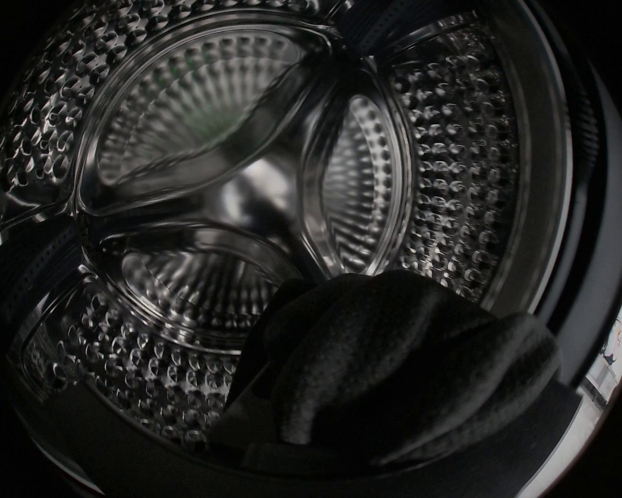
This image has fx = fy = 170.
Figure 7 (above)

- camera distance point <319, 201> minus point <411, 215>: -67 mm
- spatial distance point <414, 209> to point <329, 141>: 185 mm
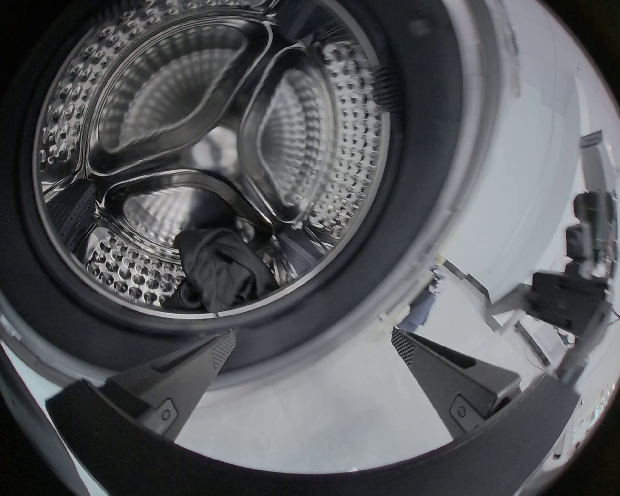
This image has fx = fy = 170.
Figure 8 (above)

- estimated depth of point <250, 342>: 161 mm
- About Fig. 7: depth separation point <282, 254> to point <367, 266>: 102 mm
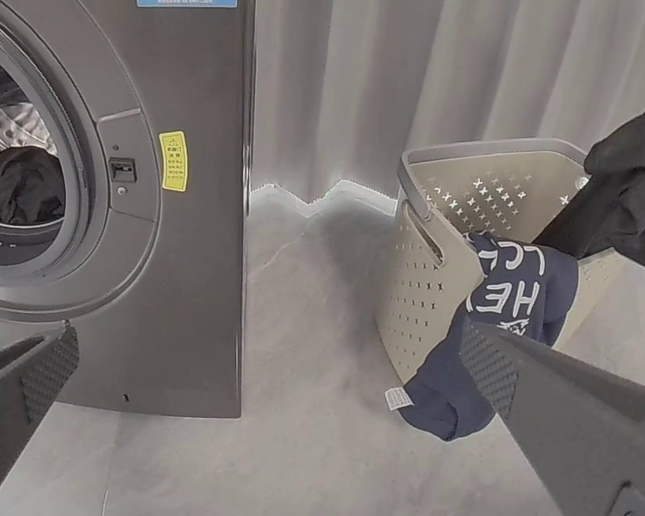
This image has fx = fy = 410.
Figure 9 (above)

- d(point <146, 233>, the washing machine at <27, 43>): 194 mm
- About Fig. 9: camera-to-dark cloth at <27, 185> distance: 443 mm
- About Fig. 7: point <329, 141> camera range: 178 mm
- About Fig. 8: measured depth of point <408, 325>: 470 mm
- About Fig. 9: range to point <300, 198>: 1061 mm
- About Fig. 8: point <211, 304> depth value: 162 mm
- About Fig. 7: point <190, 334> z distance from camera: 194 mm
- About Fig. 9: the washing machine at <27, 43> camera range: 221 mm
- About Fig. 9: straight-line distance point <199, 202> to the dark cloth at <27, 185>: 302 mm
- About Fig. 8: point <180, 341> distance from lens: 128 mm
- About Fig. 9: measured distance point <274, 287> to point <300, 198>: 295 mm
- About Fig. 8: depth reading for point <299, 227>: 430 mm
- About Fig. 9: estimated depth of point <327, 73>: 791 mm
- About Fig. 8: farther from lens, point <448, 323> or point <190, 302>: point <448, 323>
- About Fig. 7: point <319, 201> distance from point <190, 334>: 259 mm
